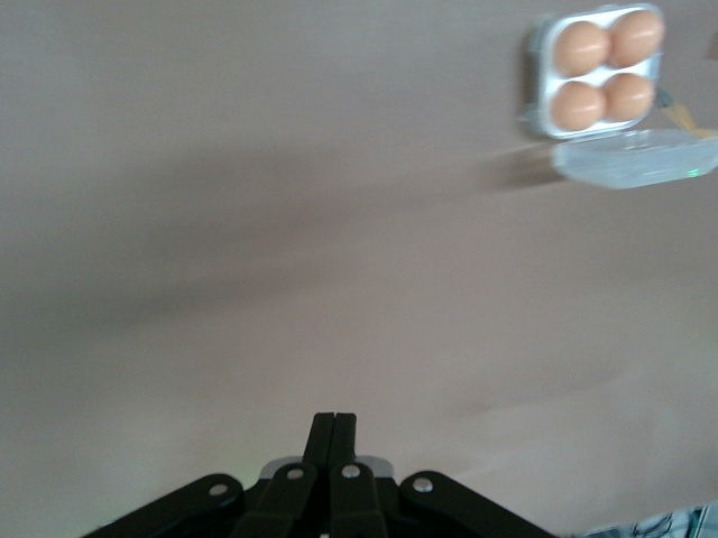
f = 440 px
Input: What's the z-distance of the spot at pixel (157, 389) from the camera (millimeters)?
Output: 493 millimeters.
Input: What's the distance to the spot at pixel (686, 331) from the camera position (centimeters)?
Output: I'd estimate 56.9 centimeters.
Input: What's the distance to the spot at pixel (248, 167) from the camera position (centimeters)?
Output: It's 40.2 centimeters away.
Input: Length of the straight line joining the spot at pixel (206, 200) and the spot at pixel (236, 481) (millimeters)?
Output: About 339 millimeters.
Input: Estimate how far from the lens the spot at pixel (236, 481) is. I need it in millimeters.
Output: Depth: 115 millimeters.
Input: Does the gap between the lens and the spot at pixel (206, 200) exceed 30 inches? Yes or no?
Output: no
